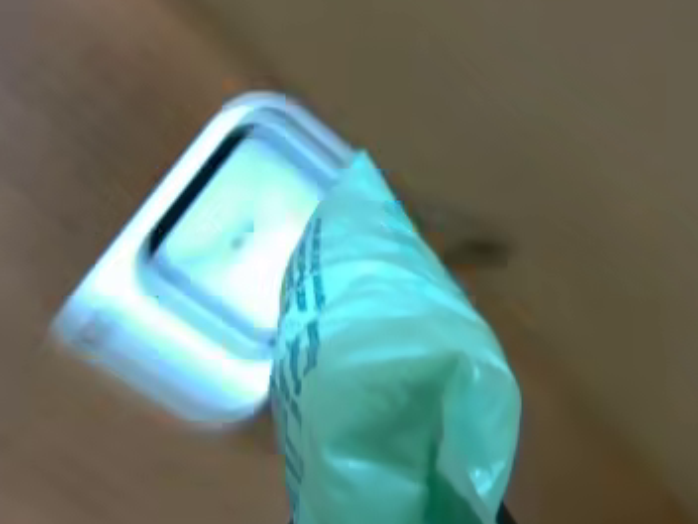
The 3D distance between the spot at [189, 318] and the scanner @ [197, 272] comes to 18 millimeters.
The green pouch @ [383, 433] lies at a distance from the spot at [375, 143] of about 301 millimeters.
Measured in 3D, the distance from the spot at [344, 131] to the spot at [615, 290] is 177 millimeters.
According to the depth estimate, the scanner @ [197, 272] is 263 millimeters from the camera.
